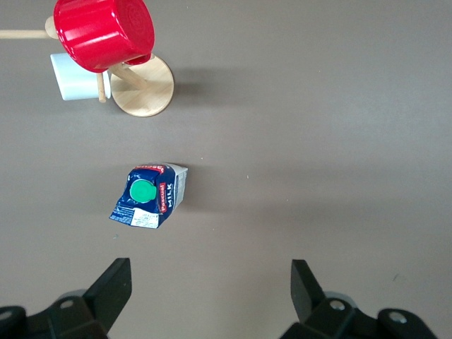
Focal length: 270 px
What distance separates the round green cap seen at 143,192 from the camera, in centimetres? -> The round green cap seen at 143,192 sits about 37.9 centimetres away.
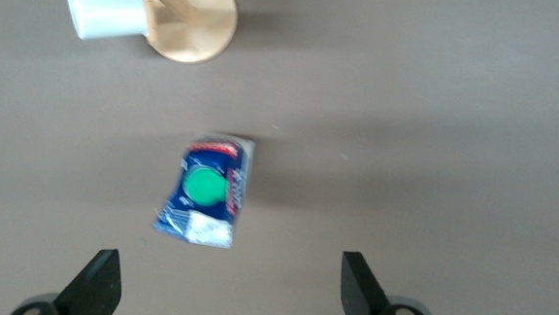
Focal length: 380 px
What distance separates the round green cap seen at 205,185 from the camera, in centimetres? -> The round green cap seen at 205,185 sits about 32.5 centimetres away.
